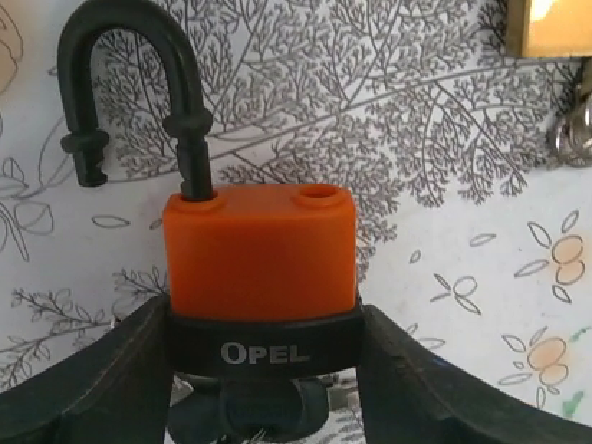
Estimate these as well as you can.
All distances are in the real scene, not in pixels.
Prompt: Report the point-to-point distance between the spot at [141, 7] and the spot at [390, 234]. Roughly is fine. Say it as you would aloud.
Response: Eight centimetres.

Prompt: What depth would a depth sensor at the camera report for the spot at [76, 334]? Roughly is fine. Say it as you would aloud.
Response: Fifteen centimetres.

Prompt: Quick one: the spot at [390, 234] nearer the lens than the spot at [170, 207]? Answer yes or no.
Response: No.

Prompt: Which is farther from the spot the photo was taken from, the spot at [579, 135] or the spot at [141, 7]?
Response: The spot at [579, 135].

